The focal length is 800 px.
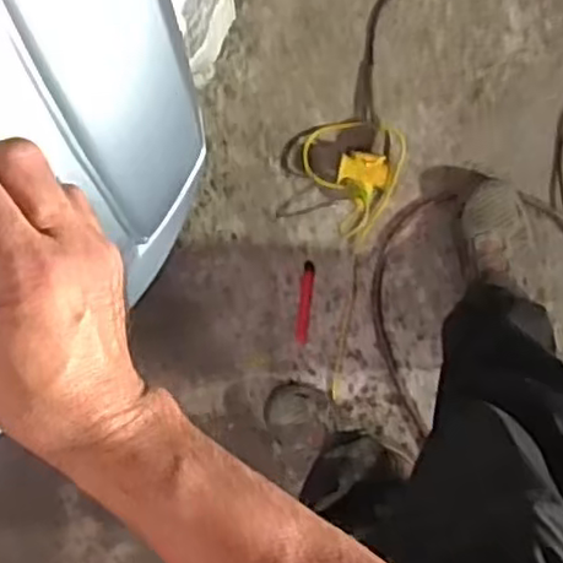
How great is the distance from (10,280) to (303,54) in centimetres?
101.5

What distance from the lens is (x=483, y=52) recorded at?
1.244 metres

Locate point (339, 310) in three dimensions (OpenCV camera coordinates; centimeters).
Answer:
(9.4, 4.8, 132.0)

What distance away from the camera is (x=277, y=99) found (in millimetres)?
1278

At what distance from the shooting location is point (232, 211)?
51.87 inches

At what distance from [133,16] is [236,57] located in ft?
2.587

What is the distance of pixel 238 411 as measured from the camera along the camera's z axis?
1.345m

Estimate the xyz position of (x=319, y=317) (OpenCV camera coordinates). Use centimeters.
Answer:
(6.2, 5.8, 132.5)

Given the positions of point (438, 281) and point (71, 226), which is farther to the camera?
point (438, 281)

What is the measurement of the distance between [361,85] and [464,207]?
253 millimetres

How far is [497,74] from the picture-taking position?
49.05 inches

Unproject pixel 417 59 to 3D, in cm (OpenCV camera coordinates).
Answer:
(21.4, -34.9, 125.2)

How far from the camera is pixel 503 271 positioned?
3.956 feet

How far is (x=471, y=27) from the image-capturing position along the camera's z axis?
1240mm

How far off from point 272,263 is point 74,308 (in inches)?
38.12

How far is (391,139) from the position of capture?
49.35 inches

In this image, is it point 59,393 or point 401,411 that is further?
point 401,411

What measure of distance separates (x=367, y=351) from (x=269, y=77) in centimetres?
47.1

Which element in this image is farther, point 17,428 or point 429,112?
point 429,112

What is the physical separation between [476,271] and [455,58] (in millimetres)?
337

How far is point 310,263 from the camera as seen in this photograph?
130.6 cm
